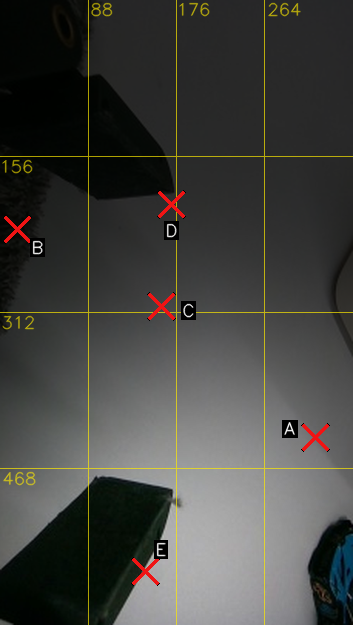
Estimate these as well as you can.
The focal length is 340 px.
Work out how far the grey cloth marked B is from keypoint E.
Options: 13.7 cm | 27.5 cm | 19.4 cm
19.4 cm
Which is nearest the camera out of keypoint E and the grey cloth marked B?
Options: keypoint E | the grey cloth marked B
the grey cloth marked B
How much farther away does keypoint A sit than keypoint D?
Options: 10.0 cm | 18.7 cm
10.0 cm
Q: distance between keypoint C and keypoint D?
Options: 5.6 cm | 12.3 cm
5.6 cm
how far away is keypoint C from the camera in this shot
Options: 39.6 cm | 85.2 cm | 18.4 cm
18.4 cm
